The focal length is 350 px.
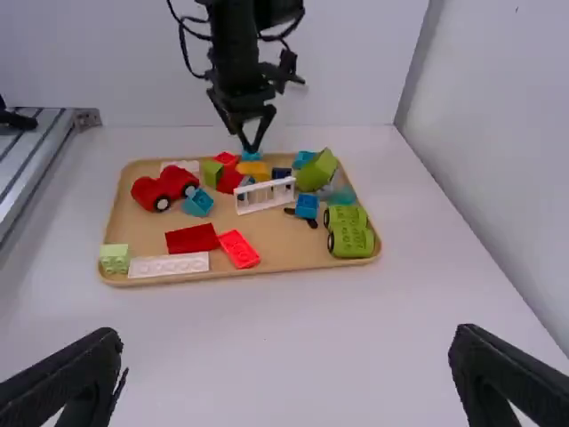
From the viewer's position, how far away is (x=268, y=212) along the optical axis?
0.540m

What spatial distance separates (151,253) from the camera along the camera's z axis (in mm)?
462

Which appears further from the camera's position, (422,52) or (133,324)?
(422,52)

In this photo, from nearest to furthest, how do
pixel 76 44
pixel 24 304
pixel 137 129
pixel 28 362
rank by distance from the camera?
1. pixel 28 362
2. pixel 24 304
3. pixel 76 44
4. pixel 137 129

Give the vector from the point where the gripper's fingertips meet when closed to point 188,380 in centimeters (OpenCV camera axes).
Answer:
(-9.8, 12.9, 25.5)

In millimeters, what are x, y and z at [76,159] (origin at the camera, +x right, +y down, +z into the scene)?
(-368, -102, 609)

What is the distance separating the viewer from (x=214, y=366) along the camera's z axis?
36.2 centimetres

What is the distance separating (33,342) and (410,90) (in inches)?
30.92

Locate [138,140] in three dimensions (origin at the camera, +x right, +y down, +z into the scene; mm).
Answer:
(-284, -148, 669)

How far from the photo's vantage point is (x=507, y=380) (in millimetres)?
71

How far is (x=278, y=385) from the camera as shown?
1.158ft

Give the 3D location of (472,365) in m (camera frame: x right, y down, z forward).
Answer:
(0.046, 0.036, 0.084)

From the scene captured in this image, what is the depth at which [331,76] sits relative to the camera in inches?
27.68

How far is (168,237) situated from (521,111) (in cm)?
51.4

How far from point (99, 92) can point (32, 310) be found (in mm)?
440

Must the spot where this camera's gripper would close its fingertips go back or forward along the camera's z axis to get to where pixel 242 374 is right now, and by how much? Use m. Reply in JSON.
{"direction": "forward", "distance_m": 0.263}

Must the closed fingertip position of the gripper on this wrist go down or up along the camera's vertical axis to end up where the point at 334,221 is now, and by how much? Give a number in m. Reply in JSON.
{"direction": "up", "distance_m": 0.030}

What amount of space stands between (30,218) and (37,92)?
291 mm

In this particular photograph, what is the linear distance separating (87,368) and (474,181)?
624 millimetres

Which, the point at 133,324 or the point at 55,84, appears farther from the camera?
the point at 55,84

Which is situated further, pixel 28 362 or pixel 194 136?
pixel 194 136

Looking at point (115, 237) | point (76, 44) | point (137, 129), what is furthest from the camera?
point (137, 129)

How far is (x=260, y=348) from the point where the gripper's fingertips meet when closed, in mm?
307

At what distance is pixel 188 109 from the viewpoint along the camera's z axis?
0.706m

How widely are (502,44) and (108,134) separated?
2.283ft

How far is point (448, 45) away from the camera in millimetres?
628

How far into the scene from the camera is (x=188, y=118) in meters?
0.718
